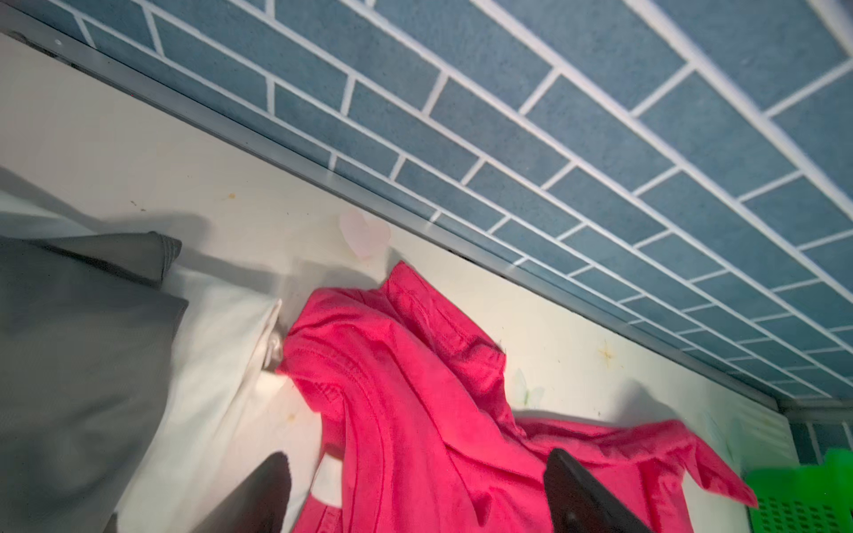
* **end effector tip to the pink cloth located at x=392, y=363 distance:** 6.2in
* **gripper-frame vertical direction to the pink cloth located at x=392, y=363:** down
